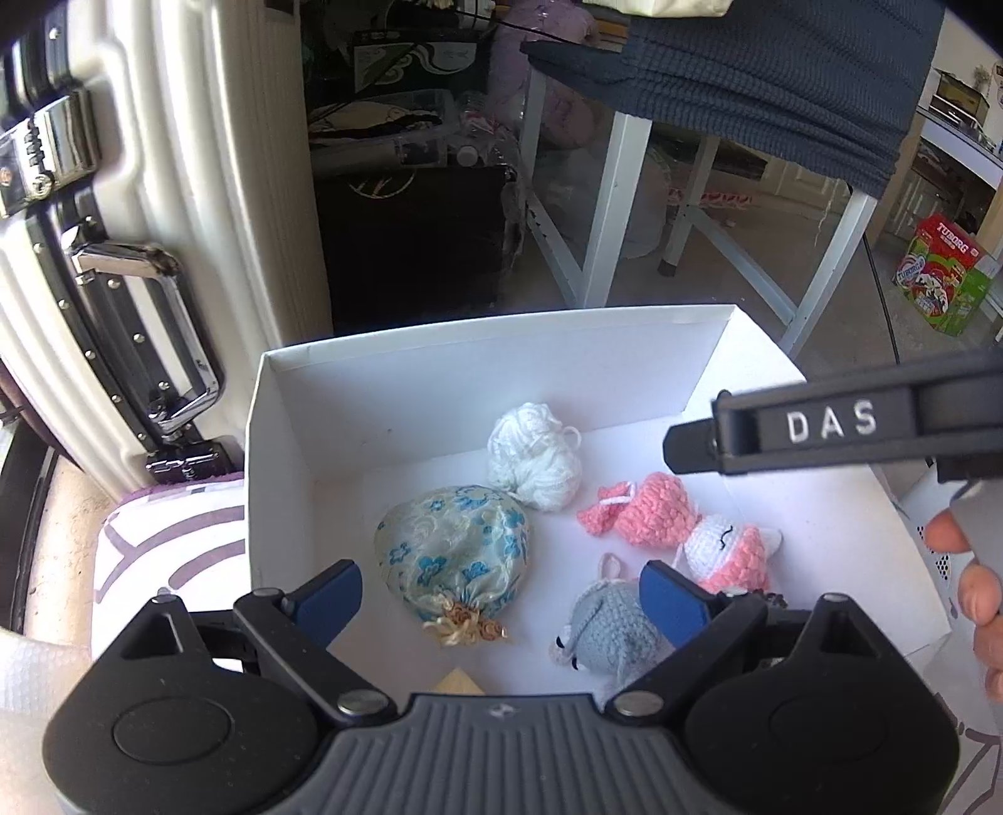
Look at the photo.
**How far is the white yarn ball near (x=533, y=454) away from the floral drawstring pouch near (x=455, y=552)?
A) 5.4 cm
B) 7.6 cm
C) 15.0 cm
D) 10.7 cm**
B)

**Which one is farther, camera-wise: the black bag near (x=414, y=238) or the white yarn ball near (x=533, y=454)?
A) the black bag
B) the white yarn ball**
A)

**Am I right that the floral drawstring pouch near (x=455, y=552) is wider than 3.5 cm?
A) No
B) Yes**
B)

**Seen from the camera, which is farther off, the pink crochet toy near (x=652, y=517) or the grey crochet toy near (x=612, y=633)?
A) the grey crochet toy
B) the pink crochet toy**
B)

